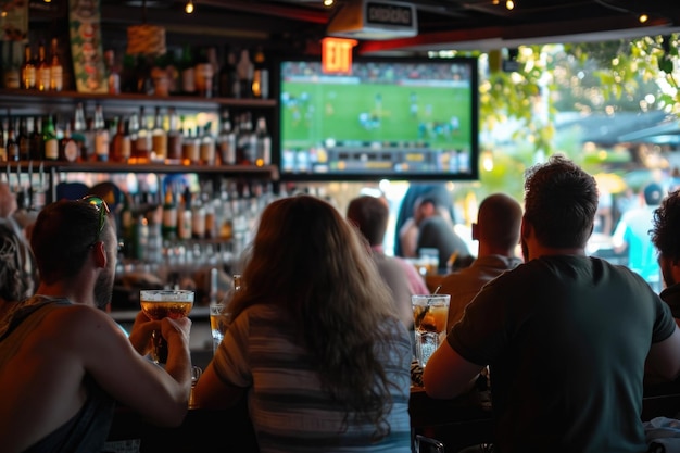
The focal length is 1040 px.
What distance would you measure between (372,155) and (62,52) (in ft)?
6.80

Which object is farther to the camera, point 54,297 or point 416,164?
point 416,164

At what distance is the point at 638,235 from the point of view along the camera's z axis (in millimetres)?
7828

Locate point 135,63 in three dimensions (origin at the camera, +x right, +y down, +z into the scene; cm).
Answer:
(-131, -105, 666)

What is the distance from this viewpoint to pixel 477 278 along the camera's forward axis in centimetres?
429

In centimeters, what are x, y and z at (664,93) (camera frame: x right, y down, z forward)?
(181, -74, 581)

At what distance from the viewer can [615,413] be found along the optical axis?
265cm

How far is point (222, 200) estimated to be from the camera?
6926 millimetres

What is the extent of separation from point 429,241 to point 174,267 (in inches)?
91.2

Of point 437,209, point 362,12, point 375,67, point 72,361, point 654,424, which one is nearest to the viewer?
point 72,361

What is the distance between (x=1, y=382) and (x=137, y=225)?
14.3ft

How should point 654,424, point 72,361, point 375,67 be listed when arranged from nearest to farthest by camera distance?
point 72,361 < point 654,424 < point 375,67

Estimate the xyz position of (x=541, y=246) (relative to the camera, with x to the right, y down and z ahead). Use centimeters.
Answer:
(53, 5, 275)

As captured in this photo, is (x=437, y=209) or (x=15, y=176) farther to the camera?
(x=437, y=209)

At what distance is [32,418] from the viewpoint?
2273 mm

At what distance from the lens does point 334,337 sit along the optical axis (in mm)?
2303

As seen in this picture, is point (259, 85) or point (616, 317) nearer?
point (616, 317)

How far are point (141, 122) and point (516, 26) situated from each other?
7.93ft

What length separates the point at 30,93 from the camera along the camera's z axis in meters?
6.12

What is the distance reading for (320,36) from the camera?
6871 millimetres

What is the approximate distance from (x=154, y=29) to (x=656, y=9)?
2.84 metres

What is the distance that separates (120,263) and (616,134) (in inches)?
271

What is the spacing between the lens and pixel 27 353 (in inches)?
90.7
